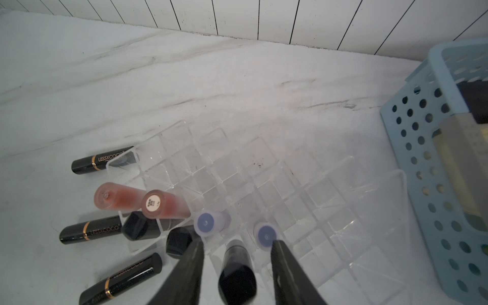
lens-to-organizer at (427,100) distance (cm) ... 15.1
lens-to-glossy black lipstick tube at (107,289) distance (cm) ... 17.2
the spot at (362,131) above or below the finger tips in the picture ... above
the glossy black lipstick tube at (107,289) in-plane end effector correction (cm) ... left by 13.1; down by 10.5
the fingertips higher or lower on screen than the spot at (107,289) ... higher
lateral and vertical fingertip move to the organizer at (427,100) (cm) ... right by 16.8; up by 5.9
